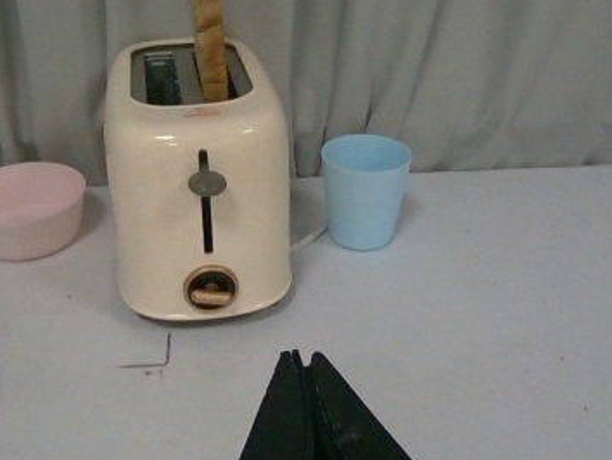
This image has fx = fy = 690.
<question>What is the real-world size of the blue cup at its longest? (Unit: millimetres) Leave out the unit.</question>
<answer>105</answer>
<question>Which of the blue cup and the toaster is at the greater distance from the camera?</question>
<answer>blue cup</answer>
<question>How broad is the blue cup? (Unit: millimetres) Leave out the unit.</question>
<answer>64</answer>
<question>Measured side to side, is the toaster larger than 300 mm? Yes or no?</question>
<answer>No.</answer>
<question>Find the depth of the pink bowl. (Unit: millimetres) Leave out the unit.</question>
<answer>580</answer>
